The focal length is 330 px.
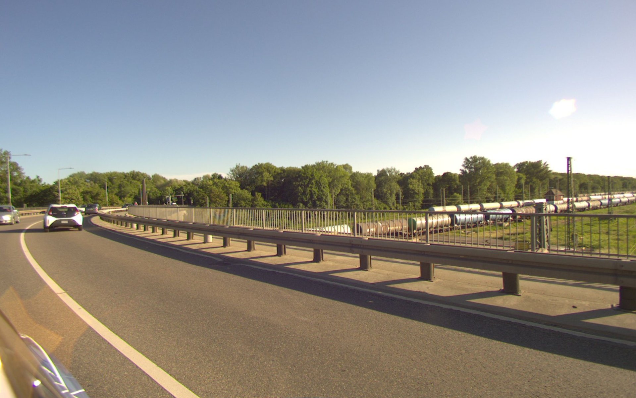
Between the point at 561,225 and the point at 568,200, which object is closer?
the point at 561,225

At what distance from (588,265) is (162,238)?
12.7 m

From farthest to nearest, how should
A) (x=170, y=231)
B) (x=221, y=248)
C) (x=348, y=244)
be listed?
(x=170, y=231) → (x=221, y=248) → (x=348, y=244)

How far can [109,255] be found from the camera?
932 cm

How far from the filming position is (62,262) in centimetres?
818

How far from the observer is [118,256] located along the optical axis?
9050mm

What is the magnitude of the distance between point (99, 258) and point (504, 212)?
10221 millimetres

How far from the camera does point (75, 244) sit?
463 inches

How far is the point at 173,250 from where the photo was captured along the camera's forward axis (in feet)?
33.8

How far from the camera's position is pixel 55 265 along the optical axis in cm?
766

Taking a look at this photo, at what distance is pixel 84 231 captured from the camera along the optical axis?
1814 cm

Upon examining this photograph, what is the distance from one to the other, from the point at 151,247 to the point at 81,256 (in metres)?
2.29

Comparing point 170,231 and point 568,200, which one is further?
point 568,200

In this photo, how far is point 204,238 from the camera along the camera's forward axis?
12033 millimetres

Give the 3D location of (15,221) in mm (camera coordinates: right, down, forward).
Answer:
(-23565, 1789, 26150)

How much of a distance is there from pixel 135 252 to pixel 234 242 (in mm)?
2896

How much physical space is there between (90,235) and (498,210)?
16.3 m

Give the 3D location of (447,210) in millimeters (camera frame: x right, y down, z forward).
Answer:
(3353, 297, 8261)

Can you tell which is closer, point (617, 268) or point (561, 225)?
point (617, 268)

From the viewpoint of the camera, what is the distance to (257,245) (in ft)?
32.8

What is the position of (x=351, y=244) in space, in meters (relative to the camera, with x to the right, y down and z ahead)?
(0.78, 0.90, 6.62)

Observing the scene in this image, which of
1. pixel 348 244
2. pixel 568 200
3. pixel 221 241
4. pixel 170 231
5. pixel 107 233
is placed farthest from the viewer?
pixel 568 200

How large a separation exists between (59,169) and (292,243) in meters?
78.9
